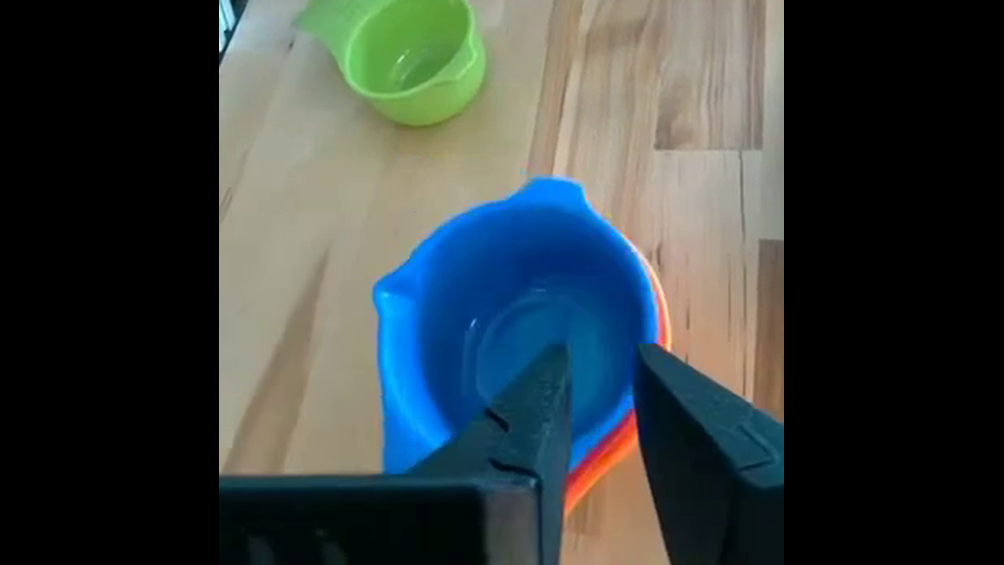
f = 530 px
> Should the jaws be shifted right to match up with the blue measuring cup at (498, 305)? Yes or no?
no
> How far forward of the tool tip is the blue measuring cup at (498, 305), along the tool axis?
6.3 centimeters
